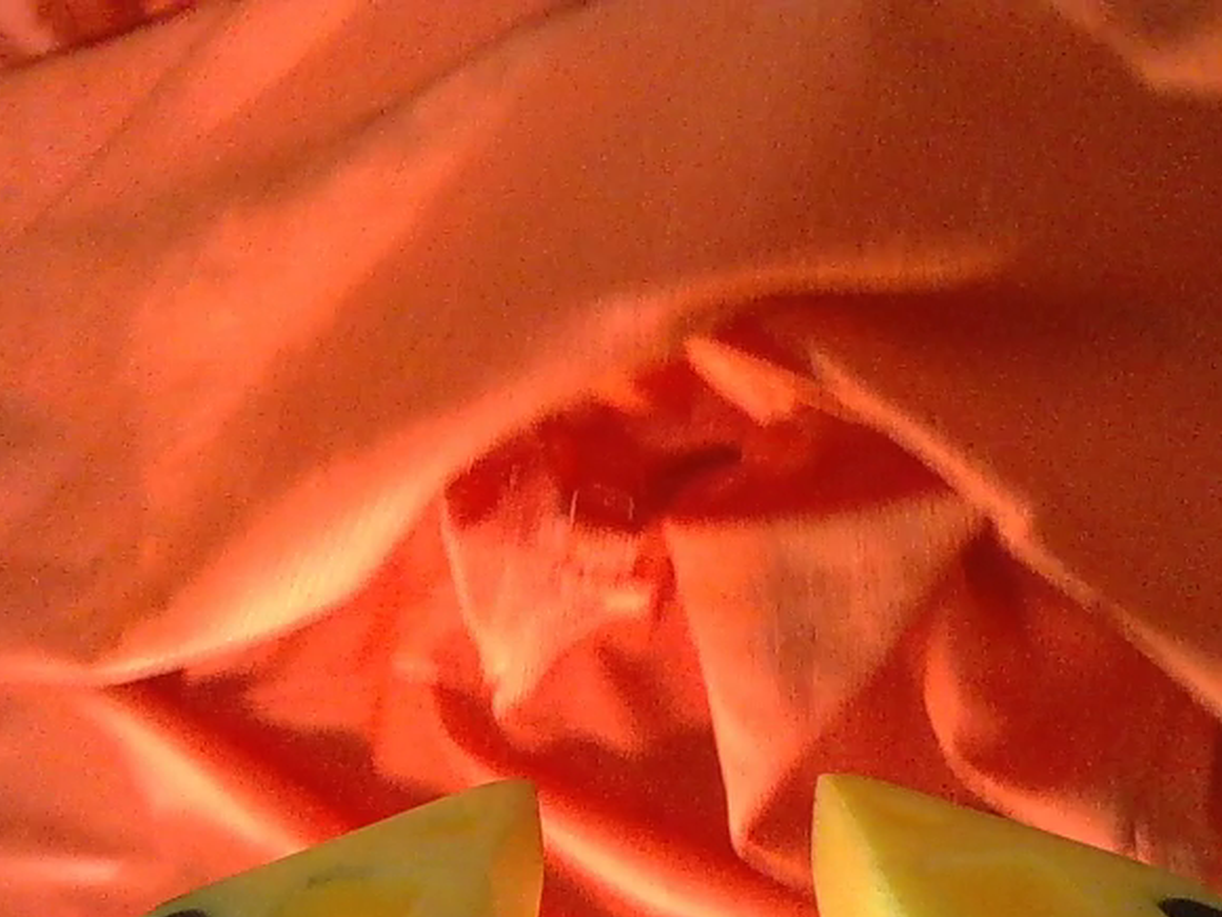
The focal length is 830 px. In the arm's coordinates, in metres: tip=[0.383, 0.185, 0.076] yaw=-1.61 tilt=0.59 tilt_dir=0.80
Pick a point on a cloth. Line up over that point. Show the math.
Cloth: pixel (677, 410)
Spot straight below the gripper: (764, 739)
Offset right in the picture ~ -0.018 m
Offset up in the picture ~ 0.049 m
Picture right, in the arm's axes = (cos(yaw), sin(yaw)) = (cos(-1.61), sin(-1.61)) = (-0.039, -0.999)
Picture up, in the arm's axes = (-sin(yaw), cos(yaw)) = (0.999, -0.039)
Move = offset right * picture right + offset up * picture up = -0.018 * (-0.039, -0.999) + 0.049 * (0.999, -0.039) = (0.050, 0.016) m
Target = tip + move = (0.383, 0.185) + (0.050, 0.016) = (0.433, 0.201) m
Length of the move = sqrt(0.050**2 + 0.016**2) = 0.052 m
Lined up before moving (within 0.02 m)? 0.052 >= 0.02, so no
